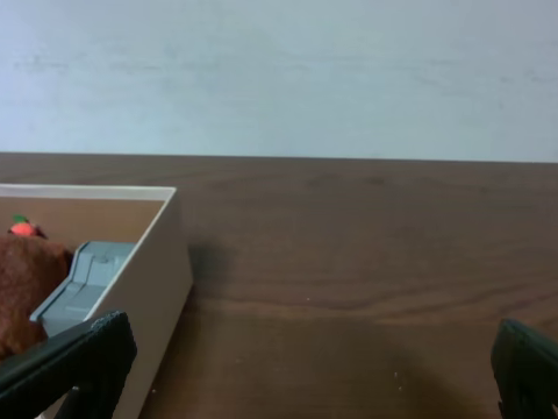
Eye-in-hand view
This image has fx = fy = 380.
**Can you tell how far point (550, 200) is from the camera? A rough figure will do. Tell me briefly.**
Roughly 470 mm from the viewpoint.

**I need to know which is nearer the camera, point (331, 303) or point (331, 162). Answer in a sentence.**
Point (331, 303) is nearer the lens.

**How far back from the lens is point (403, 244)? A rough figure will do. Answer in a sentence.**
Point (403, 244) sits about 402 mm away.

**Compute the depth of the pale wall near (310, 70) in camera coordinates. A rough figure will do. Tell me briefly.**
Depth: 535 mm.

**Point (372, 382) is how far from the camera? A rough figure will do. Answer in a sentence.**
That's 267 mm.

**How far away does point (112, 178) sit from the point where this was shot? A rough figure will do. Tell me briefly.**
Close to 559 mm.

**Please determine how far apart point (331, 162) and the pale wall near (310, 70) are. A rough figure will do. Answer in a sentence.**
That's roughly 140 mm.

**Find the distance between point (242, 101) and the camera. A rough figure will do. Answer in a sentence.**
Its depth is about 570 mm.

